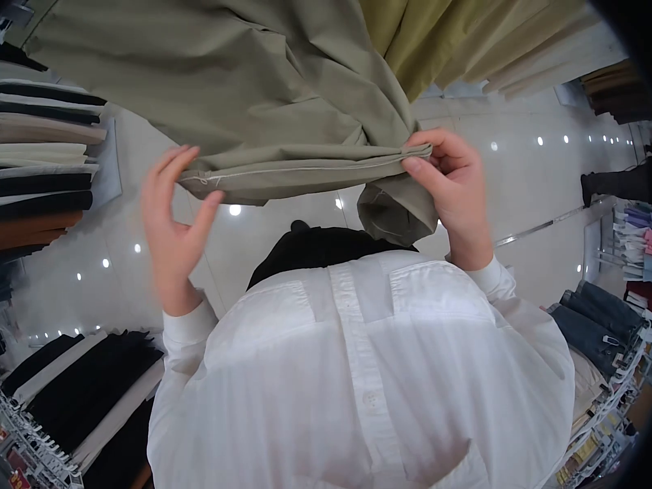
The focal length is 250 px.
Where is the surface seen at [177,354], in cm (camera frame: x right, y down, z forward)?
(-19.4, 14.6, 26.6)

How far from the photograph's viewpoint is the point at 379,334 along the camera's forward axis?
177mm

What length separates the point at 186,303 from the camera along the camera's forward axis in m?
0.240

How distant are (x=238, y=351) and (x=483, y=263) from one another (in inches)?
10.61

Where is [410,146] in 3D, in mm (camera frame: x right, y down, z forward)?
(66, -75, 175)

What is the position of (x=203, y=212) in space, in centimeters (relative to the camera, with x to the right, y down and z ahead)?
(-10.8, -2.9, 20.3)

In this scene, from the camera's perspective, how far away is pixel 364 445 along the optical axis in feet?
0.390

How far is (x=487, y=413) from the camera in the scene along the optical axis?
0.377 feet

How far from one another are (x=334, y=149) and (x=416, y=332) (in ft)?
0.496

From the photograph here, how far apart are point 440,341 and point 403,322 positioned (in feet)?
0.105

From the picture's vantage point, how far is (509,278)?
28.6cm

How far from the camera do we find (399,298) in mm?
180

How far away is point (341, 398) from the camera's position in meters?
0.143

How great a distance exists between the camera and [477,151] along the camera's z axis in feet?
0.594

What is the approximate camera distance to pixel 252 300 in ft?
0.650

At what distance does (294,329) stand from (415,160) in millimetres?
159
